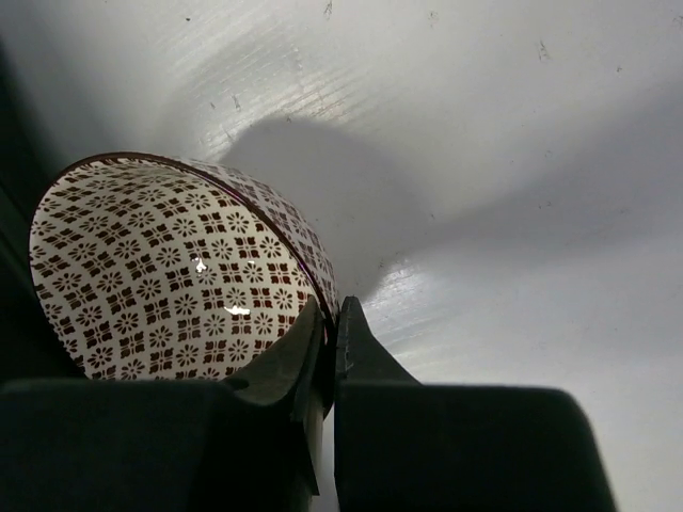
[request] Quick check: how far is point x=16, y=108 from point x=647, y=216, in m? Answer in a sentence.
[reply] The straight-line distance between point x=16, y=108 and point x=647, y=216 is 0.265 metres.
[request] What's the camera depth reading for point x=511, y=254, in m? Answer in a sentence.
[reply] The distance from the camera to point x=511, y=254 comes out to 0.161 metres.
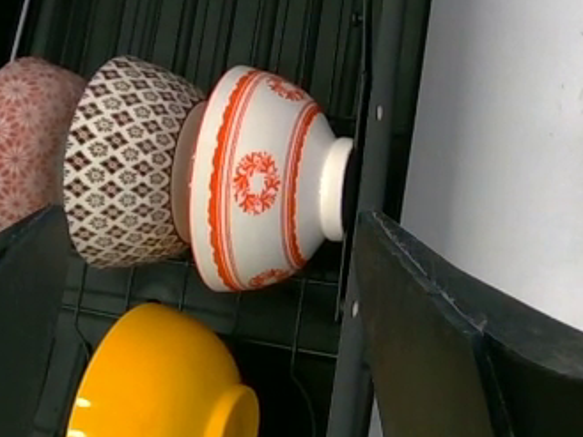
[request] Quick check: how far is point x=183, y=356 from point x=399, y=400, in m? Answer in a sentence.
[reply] The straight-line distance between point x=183, y=356 and point x=399, y=400 is 0.231 metres.
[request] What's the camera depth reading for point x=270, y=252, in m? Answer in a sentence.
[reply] The distance from the camera to point x=270, y=252 comes out to 0.317 metres.
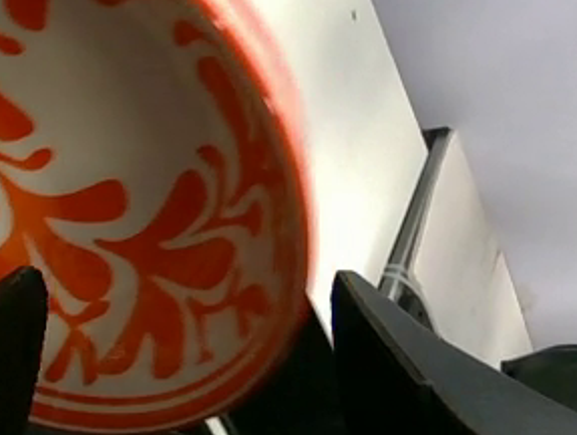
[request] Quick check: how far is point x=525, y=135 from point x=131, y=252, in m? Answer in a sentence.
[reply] The straight-line distance between point x=525, y=135 and point x=131, y=252 is 0.537 metres.
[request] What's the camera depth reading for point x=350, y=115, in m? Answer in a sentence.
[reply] The distance from the camera to point x=350, y=115 comes out to 0.513 metres.
